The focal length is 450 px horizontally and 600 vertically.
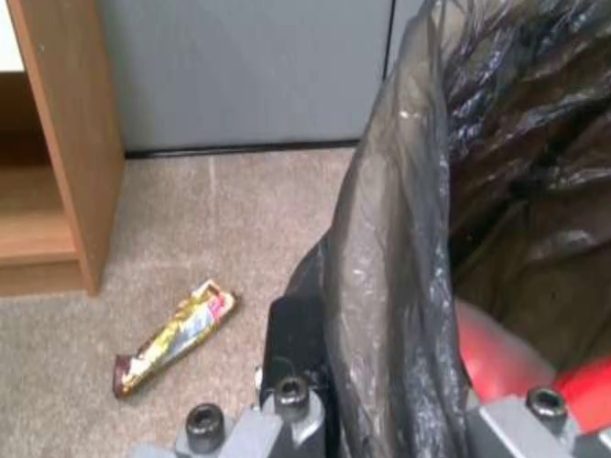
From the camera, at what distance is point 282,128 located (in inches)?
38.19

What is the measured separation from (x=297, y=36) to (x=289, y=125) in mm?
144

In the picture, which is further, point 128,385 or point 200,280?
point 200,280

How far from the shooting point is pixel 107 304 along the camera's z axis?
0.700 m

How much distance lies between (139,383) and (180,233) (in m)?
0.260

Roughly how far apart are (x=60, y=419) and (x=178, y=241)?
298mm

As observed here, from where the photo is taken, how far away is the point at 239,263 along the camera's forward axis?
77.3cm

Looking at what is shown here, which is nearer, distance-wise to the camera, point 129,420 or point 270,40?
point 129,420

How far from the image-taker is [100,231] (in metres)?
0.744

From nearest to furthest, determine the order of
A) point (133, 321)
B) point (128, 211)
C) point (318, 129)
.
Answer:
point (133, 321)
point (128, 211)
point (318, 129)

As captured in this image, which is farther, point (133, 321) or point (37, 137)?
point (37, 137)

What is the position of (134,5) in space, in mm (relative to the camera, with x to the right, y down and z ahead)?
(-298, -292, 806)

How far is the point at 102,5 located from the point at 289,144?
0.401 meters

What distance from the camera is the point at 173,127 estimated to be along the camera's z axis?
933 mm

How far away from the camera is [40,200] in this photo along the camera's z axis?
2.439 ft

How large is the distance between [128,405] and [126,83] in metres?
0.487

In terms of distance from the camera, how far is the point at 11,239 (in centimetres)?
68.2

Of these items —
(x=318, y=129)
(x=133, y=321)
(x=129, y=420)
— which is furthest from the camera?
(x=318, y=129)

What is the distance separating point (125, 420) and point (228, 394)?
0.135 meters

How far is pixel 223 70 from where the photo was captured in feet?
2.920

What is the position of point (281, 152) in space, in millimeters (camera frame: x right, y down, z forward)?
(-51, -123, 992)

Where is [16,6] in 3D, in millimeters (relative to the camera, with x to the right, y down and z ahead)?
(-311, -180, 498)

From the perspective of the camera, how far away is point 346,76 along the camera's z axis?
36.69 inches
